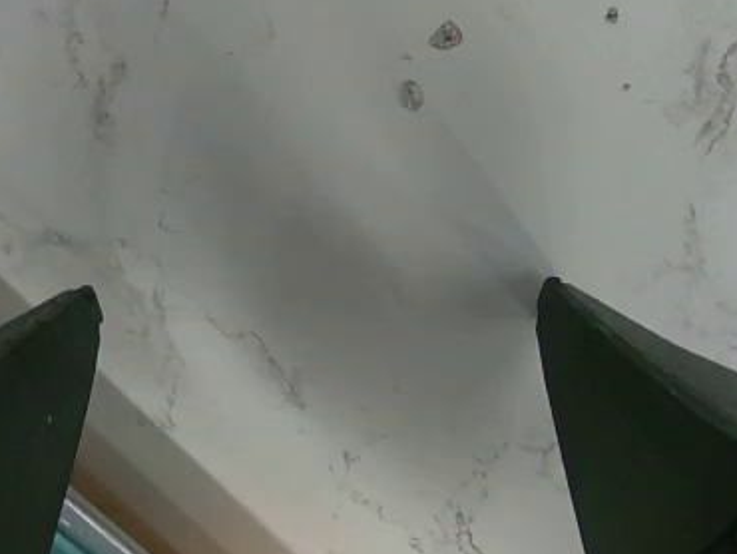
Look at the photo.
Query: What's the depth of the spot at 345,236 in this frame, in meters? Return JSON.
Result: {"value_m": 0.152}
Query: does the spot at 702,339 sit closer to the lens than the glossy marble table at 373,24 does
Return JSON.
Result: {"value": false}
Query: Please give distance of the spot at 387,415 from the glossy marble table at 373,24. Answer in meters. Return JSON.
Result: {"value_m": 0.083}
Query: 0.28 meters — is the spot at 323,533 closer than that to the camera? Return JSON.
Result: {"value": true}
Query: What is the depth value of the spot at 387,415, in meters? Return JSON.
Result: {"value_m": 0.172}
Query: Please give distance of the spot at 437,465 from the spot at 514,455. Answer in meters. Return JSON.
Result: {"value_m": 0.017}
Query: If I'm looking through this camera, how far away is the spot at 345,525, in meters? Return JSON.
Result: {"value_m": 0.188}
